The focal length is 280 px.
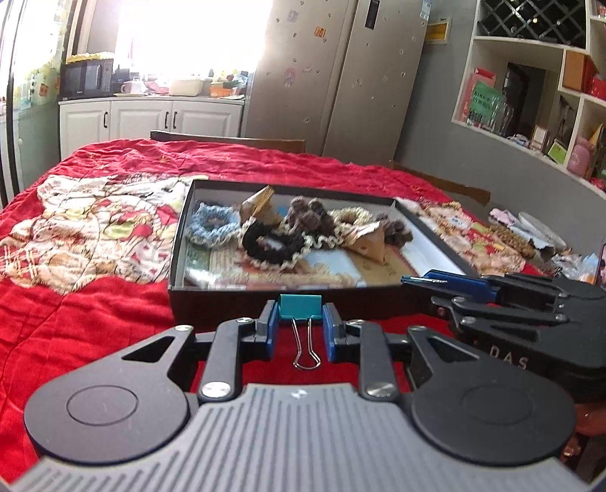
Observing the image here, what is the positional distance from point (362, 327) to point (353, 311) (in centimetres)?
13.4

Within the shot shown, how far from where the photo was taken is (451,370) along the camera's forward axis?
0.206 ft

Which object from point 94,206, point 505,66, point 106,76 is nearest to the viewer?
point 94,206

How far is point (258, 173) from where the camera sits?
0.52m

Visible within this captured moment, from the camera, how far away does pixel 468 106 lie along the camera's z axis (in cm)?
109.8

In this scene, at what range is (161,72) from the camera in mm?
1672

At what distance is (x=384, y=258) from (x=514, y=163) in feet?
3.36

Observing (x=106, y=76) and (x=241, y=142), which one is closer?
(x=241, y=142)

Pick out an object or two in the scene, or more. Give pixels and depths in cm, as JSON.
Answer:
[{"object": "shallow black box", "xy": [175, 250], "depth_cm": 21.8}, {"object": "red quilt", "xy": [95, 303], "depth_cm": 18.4}, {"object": "teal binder clip", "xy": [300, 305], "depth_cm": 15.1}, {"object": "fridge", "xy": [341, 76], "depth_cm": 130.6}]

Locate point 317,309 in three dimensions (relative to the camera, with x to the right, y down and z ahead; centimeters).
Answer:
(0.9, 3.7, 14.9)

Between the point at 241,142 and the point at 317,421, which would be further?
the point at 241,142

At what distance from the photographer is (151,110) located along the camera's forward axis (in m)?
1.47

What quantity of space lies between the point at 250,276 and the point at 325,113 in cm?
136.7

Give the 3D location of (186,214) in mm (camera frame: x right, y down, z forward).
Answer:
(-124, -29, 290)

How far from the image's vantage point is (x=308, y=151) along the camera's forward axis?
1494 mm

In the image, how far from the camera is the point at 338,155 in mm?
1542

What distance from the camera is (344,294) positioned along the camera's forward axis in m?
0.21

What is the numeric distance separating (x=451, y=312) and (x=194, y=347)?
5.22 inches
